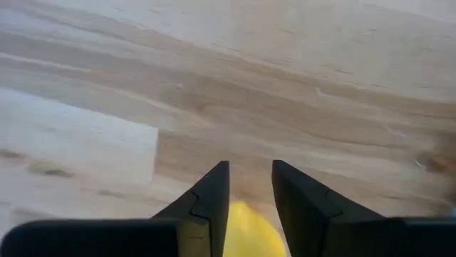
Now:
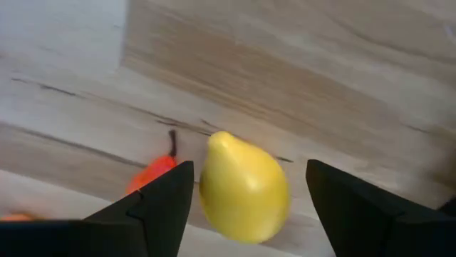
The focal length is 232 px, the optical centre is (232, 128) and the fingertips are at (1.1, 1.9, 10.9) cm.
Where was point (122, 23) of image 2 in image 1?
[153, 147]
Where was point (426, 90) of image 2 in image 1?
[387, 168]
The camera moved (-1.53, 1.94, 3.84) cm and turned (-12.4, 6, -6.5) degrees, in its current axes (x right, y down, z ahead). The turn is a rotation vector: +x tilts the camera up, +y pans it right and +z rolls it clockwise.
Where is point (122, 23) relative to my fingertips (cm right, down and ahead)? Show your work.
In image 1: (153, 147)
Lens distortion: small
With the camera's turn undone = (153, 147) rotated by (12.4, -6, 6.5) degrees = (125, 85)
Disparity in y = 85 - 23 = 62 px
Pixels from centre = 85 - 128 = -43 px
Depth = (focal length × move down - pixels from centre × move ahead) / disparity = (232 × 1.94 - (-43) × 3.84) / 62 = (450.08 - (-165.12)) / 62 = 615.2 / 62 = 9.9 cm
Right of the camera = (x - centre x) × depth / focal length = (122 - 232) × 9.9 / 232 = -4.7 cm
Down from the camera = (y - centre y) × depth / focal length = (23 - 128) × 9.9 / 232 = -4.5 cm
From the fingertips = (right, down, depth) - fingertips = (-4.7, -4.5, 9.9) - (1.1, 1.9, 10.9) = (-5.8, -6.4, -1.0) cm
Between the fingers? no
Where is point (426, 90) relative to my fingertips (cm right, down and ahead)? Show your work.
In image 1: (387, 168)
Lens distortion: small
With the camera's turn undone = (387, 168) rotated by (12.4, -6, 6.5) degrees = (349, 131)
Disparity in x = 349 - 426 = -77 px
Pixels from centre = 349 - 232 = 117 px
Depth = (focal length × move right - pixels from centre × move ahead) / disparity = (232 × (-1.53) - 117 × 3.84) / (-77) = (-354.96 - 449.28) / (-77) = -804.24 / (-77) = 10.4 cm
Right of the camera = (x - centre x) × depth / focal length = (426 - 232) × 10.4 / 232 = 8.7 cm
Down from the camera = (y - centre y) × depth / focal length = (90 - 128) × 10.4 / 232 = -1.7 cm
From the fingertips = (right, down, depth) - fingertips = (8.7, -1.7, 10.4) - (1.1, 1.9, 10.9) = (7.6, -3.6, -0.5) cm
Between the fingers? no
